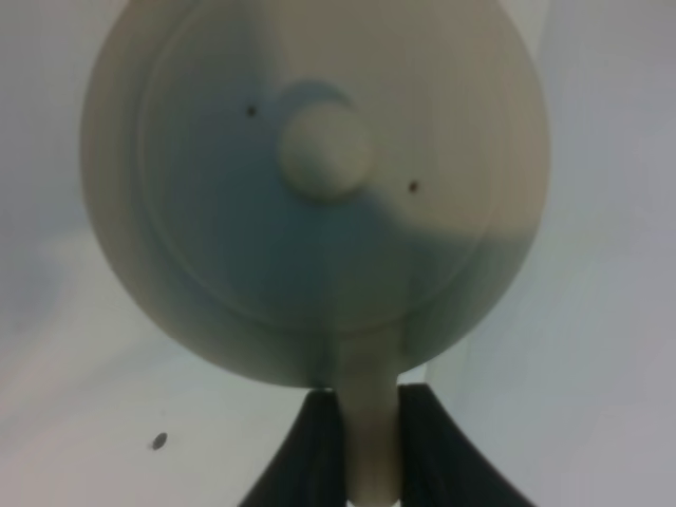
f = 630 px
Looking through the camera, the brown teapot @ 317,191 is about 17.8 cm away.
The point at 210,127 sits 17.2 cm from the camera.
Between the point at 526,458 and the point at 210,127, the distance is 40.1 cm.
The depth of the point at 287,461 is 9.0 cm.
